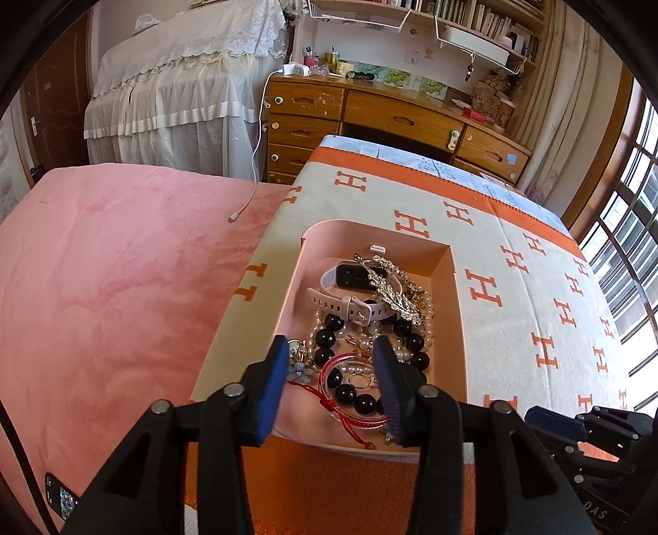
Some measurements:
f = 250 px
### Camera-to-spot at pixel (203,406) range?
0.066 metres

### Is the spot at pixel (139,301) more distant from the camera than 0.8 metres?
nope

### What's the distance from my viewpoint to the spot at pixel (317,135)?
0.986 metres

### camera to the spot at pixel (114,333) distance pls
0.288 metres

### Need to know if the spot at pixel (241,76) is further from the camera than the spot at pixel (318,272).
yep

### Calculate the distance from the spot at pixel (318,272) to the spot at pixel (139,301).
0.320 metres

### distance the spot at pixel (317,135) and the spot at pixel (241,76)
0.461 metres

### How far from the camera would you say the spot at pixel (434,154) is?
0.928 metres

